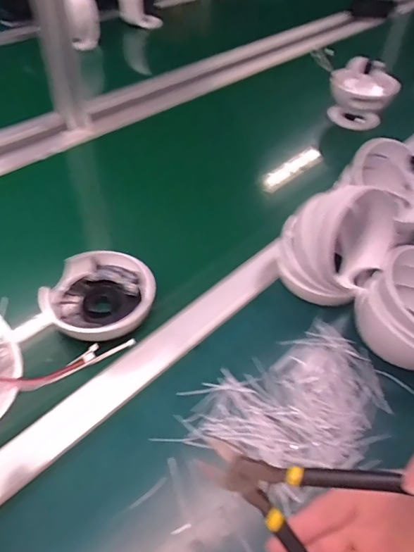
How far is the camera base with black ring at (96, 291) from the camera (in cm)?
46.8
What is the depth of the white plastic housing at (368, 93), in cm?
79.8
